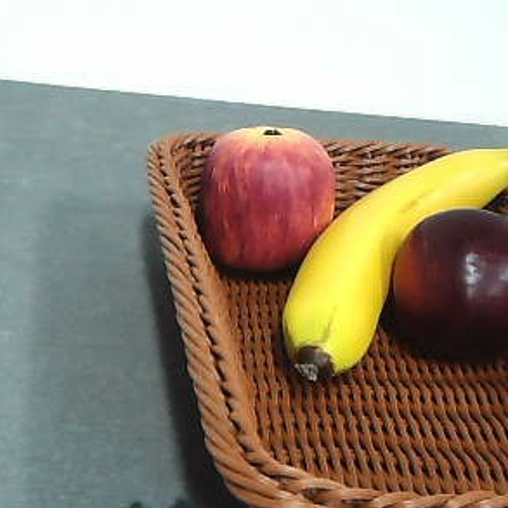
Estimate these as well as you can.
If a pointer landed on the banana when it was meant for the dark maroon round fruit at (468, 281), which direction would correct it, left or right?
right

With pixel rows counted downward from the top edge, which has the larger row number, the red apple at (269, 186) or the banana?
the banana

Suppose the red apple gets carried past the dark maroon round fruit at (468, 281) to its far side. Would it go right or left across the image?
right

